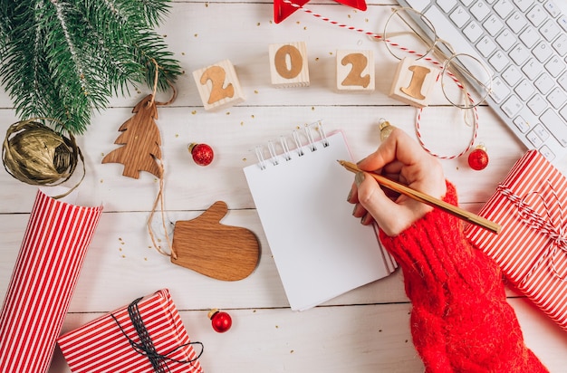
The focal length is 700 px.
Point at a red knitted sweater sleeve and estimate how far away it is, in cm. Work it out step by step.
Position in the image: (456, 300)
Opposite edges: (417, 222), (496, 370)
Size in the image = sqrt((496 - 417)^2 + (370 - 222)^2) = 168 px
True size: about 14.2 cm
Depth = focal length * true size / size in the image = 700 * 14.2 / 168 = 59.2 cm
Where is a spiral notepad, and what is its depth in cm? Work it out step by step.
Position in the image: (312, 218)
Opposite edges: (285, 137), (340, 294)
Size in the image = sqrt((340 - 285)^2 + (294 - 137)^2) = 166 px
True size: about 15.2 cm
Depth = focal length * true size / size in the image = 700 * 15.2 / 166 = 64.1 cm
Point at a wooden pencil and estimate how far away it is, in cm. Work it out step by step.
Position in the image: (427, 198)
Opposite edges: (338, 160), (499, 229)
Size in the image = sqrt((499 - 338)^2 + (229 - 160)^2) = 175 px
True size: about 13.6 cm
Depth = focal length * true size / size in the image = 700 * 13.6 / 175 = 54.4 cm
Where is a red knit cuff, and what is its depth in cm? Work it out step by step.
Position in the image: (432, 244)
Opposite edges: (402, 269), (461, 222)
Size in the image = sqrt((461 - 402)^2 + (269 - 222)^2) = 75 px
True size: about 6.3 cm
Depth = focal length * true size / size in the image = 700 * 6.3 / 75 = 58.8 cm
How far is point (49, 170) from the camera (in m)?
0.601
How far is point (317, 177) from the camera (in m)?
0.641
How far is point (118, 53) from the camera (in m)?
0.574
